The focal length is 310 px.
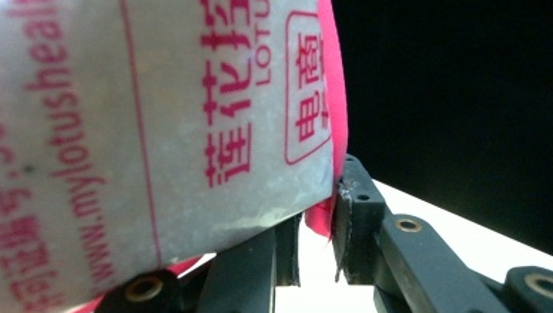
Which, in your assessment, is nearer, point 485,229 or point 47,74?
point 47,74

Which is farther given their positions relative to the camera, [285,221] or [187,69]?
[285,221]

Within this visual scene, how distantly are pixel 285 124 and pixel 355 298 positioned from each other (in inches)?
6.62

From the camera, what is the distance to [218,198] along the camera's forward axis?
5.9cm

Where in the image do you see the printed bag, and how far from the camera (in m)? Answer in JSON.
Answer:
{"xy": [154, 113], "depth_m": 0.046}

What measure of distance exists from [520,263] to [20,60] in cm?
32.9

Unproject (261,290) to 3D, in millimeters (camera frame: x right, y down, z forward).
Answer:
(-3, 23, 54)

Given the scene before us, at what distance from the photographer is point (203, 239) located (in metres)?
0.061

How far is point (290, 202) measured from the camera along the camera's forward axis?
72mm

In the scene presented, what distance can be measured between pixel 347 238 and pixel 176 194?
4.4 cm

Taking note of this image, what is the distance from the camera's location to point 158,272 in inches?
2.37

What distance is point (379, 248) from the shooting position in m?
0.072

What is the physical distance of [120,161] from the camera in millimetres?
46

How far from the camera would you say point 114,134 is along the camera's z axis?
4.5cm

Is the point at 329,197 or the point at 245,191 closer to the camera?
the point at 245,191

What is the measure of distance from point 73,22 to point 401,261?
0.066 m

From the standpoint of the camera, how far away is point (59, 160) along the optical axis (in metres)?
0.042

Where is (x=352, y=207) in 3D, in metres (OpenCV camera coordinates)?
(0.018, 0.012, 0.074)
